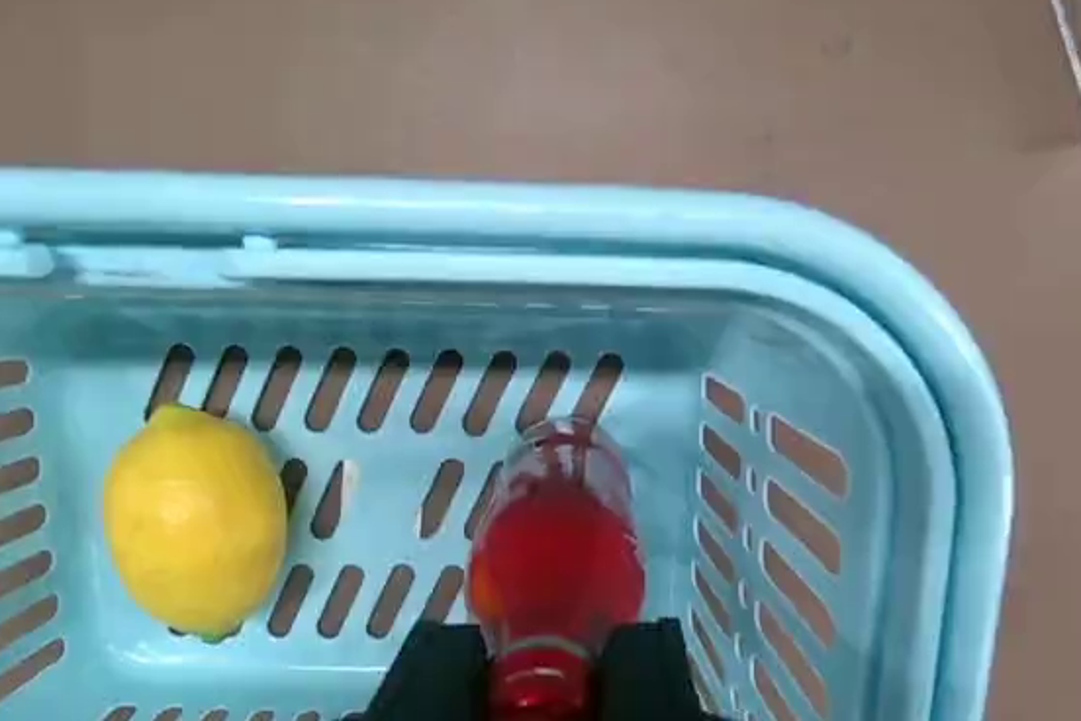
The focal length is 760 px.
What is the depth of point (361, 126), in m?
0.291
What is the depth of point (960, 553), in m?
0.144
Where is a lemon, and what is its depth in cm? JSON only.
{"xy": [194, 518], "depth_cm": 26.2}
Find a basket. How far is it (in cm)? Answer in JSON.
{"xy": [553, 208], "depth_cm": 12.6}
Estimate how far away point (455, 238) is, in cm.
12.8
